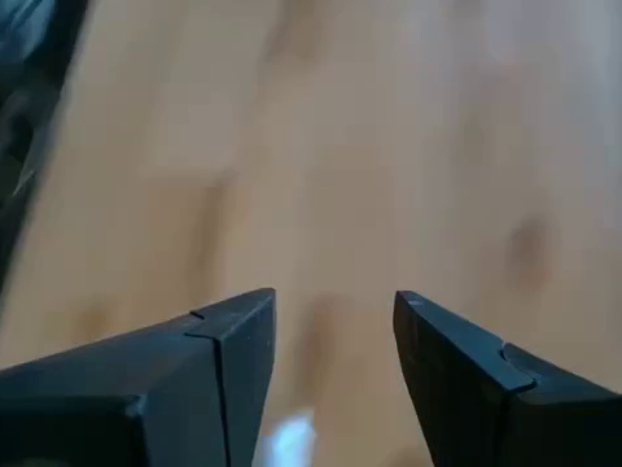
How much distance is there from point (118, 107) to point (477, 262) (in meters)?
0.212

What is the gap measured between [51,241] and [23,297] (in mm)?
29

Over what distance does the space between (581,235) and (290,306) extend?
162mm

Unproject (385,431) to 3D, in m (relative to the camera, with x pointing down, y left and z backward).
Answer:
(0.091, -0.034, -0.193)

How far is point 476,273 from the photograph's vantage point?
21.9 cm

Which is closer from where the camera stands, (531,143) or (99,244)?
(99,244)

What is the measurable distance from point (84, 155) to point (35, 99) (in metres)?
0.046

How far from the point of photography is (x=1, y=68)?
0.228 m

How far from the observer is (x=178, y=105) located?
0.761ft

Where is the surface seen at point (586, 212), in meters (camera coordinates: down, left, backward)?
(-0.012, -0.153, -0.234)

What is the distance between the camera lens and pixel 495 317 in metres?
0.213

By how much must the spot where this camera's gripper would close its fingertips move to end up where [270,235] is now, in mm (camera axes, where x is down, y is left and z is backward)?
(-17, 29, -106)

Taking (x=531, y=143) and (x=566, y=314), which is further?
(x=531, y=143)

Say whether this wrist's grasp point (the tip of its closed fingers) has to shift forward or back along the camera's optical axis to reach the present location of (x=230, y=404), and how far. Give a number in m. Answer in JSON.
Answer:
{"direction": "back", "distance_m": 0.046}

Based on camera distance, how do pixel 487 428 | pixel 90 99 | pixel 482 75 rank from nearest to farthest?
pixel 487 428 < pixel 90 99 < pixel 482 75

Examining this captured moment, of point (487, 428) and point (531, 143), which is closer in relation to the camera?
point (487, 428)

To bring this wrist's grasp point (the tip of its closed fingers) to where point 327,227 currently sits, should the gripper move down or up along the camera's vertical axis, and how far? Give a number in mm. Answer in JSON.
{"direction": "up", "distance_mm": 21}

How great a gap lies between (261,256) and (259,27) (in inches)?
5.58

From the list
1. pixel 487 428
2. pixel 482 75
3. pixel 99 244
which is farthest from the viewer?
pixel 482 75

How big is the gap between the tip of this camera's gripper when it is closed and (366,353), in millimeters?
103

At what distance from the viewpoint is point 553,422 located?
0.050 m

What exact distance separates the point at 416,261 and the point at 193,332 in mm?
167

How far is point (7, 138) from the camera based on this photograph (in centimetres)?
21.8

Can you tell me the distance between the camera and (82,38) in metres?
0.239

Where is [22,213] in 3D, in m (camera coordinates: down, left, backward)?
(-0.010, 0.147, -0.207)

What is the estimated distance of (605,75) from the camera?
26.3cm

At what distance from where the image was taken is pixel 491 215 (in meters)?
0.229
